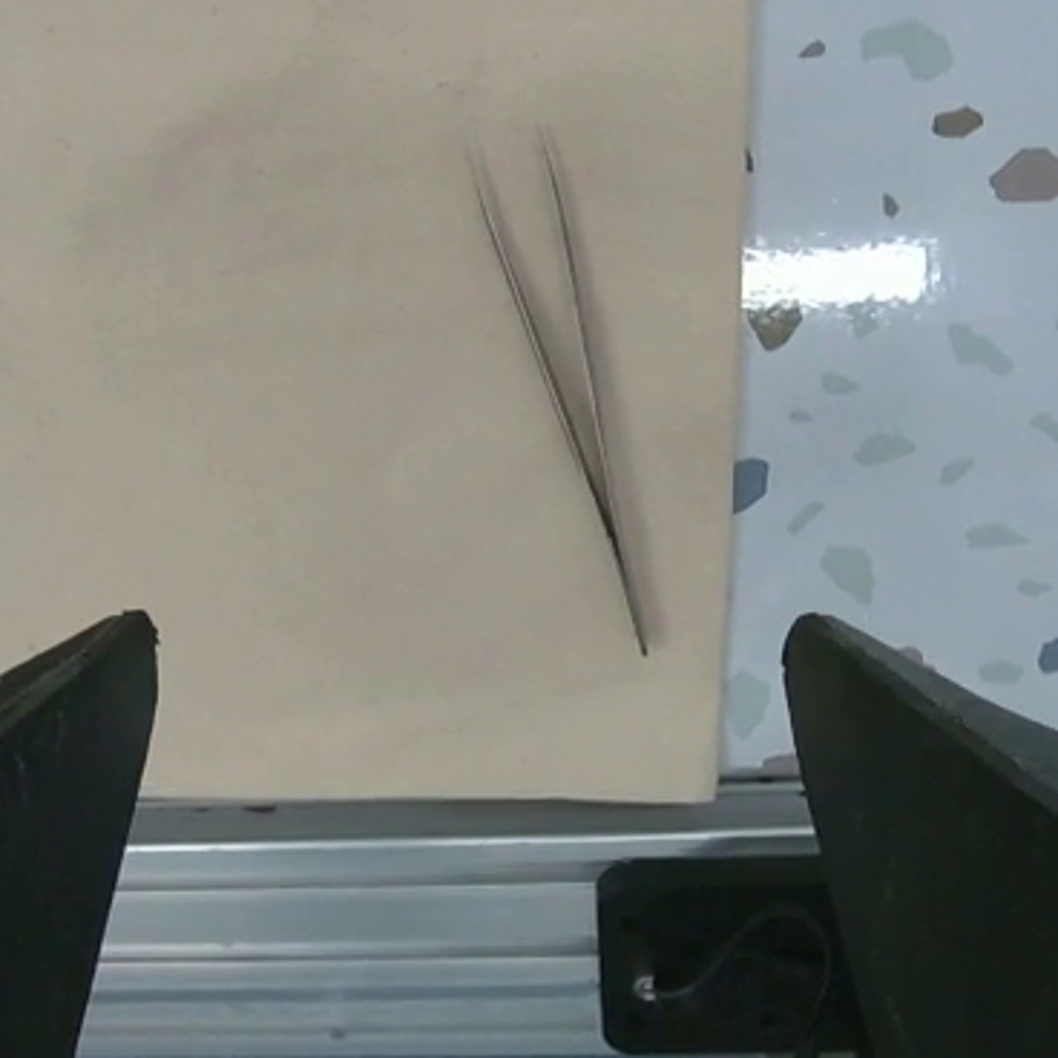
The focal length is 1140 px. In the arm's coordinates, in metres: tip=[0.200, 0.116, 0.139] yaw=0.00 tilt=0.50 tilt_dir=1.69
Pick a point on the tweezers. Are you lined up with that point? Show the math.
Tweezers: pixel (593, 464)
Spot straight below the gripper: (512, 383)
Gap right in the picture ≈ 0.020 m
Gap up in the picture ≈ -0.021 m
Picture right, in the arm's axes = (cos(yaw), sin(yaw)) = (cos(0.00), sin(0.00)) = (1.000, 0.000)
Picture up, in the arm's axes = (-sin(yaw), cos(yaw)) = (0.000, 1.000)
Move = gap right × picture right + gap up × picture up = 0.020 × (1.000, 0.000) + (-0.021) × (0.000, 1.000) = (0.020, -0.021) m
New position = tip + move = (0.200, 0.116) + (0.020, -0.021) = (0.220, 0.095) m
Length of the move = √(0.020² + (-0.021)²) = 0.029 m
Lined up (within 0.02 m)? 0.029 ≥ 0.02, so no
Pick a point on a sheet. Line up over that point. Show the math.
Sheet: pixel (18, 277)
Spot straight below the gripper: (512, 383)
Gap right in the picture ≈ -0.116 m
Gap up in the picture ≈ 0.024 m
Picture right, in the arm's axes = (cos(yaw), sin(yaw)) = (cos(0.00), sin(0.00)) = (1.000, 0.000)
Picture up, in the arm's axes = (-sin(yaw), cos(yaw)) = (0.000, 1.000)
Move = gap right × picture right + gap up × picture up = -0.116 × (1.000, 0.000) + 0.024 × (0.000, 1.000) = (-0.116, 0.024) m
New position = tip + move = (0.200, 0.116) + (-0.116, 0.024) = (0.084, 0.140) m
Length of the move = √((-0.116)² + 0.024²) = 0.118 m
Lined up before moving (within 0.02 m)? 0.118 ≥ 0.02, so no
